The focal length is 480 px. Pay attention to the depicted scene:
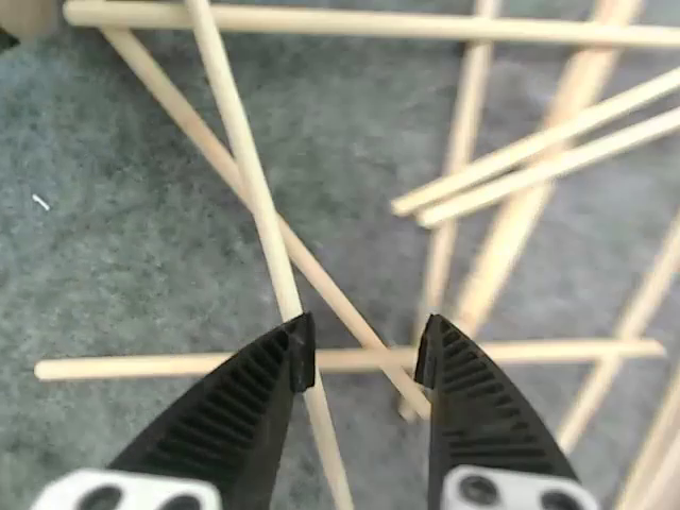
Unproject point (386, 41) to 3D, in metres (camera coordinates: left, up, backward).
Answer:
(-0.016, 0.065, -0.150)

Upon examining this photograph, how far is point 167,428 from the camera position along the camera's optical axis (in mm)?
89

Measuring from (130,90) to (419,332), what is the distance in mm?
122

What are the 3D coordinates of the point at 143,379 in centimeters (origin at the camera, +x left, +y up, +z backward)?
(6.0, -4.1, -15.3)

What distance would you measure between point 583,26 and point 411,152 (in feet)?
0.240

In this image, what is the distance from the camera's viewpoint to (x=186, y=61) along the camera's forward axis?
0.137m

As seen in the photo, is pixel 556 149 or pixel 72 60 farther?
pixel 556 149

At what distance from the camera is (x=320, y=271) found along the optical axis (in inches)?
6.26

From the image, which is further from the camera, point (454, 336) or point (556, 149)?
point (556, 149)

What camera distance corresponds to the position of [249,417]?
9.5 centimetres

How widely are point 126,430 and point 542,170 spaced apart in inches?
6.53

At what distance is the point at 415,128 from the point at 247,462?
0.115 metres

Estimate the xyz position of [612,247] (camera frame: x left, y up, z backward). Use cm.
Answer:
(-10.9, 0.1, -19.1)

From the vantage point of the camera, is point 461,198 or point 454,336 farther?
point 461,198

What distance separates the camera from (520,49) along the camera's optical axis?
0.532 ft

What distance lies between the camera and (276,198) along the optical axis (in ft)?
0.497

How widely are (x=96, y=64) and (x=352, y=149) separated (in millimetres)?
76

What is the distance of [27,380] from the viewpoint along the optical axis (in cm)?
14.3

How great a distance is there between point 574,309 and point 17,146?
198mm

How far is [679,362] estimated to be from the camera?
21.5 centimetres

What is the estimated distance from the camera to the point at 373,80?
0.151 metres
